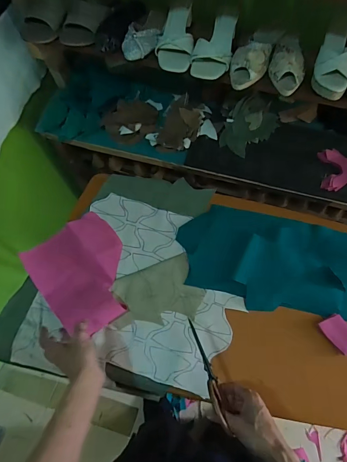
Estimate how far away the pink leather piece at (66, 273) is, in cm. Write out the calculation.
Edges: (57, 232), (114, 320)
True size ≈ 24.0 cm
Size in pixels = √((114 - 57)² + (320 - 232)²) = 105 px
Focal length ≈ 310 px
Distance from the camera = focal length × true size / size in pixels = 310 × 24.0 / 105 = 70.9 cm
